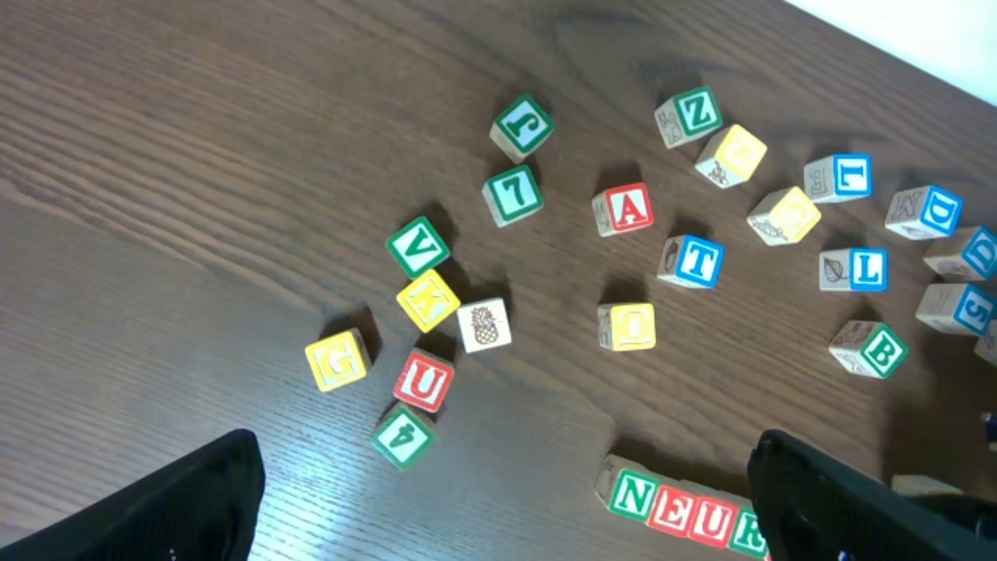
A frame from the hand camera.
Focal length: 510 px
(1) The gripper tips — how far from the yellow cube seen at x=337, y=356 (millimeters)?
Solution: approximately 240 millimeters
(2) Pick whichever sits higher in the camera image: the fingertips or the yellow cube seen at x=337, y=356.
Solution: the yellow cube seen at x=337, y=356
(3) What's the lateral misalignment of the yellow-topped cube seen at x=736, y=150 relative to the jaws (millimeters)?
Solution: right: 162 millimeters
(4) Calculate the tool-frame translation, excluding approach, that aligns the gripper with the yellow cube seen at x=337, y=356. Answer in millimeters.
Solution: left: 102 millimeters, down: 107 millimeters
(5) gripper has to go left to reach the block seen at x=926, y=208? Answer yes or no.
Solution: no
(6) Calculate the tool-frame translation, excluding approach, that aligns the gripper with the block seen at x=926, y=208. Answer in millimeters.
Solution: right: 311 millimeters, down: 41 millimeters
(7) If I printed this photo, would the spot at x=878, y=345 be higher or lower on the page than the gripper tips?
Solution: higher
